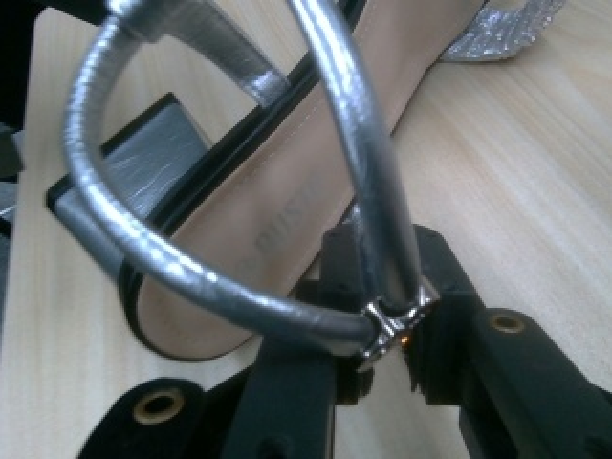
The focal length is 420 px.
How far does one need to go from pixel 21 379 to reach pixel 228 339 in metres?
0.097

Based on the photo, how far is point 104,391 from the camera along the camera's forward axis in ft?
0.453

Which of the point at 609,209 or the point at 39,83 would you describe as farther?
the point at 39,83

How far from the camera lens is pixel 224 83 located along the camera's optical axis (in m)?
0.205

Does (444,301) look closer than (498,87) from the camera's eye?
Yes

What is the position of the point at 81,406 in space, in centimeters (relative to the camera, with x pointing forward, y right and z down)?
(13.8, -7.1, 5.7)

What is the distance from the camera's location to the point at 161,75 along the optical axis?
224 millimetres

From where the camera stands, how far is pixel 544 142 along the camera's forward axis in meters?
0.135

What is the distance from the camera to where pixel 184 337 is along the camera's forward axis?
0.091 metres

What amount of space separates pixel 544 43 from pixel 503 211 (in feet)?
0.266

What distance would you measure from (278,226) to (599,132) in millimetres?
114

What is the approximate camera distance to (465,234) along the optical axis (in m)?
0.127

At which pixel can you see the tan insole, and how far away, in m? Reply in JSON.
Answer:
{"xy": [280, 220], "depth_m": 0.097}

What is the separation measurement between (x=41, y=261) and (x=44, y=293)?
0.017m

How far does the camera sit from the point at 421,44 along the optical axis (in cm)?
15.4

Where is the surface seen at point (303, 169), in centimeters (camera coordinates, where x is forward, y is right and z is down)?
(11.6, -0.1, -1.7)

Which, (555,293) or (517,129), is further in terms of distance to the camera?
(517,129)

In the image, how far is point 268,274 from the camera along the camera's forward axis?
0.329 feet
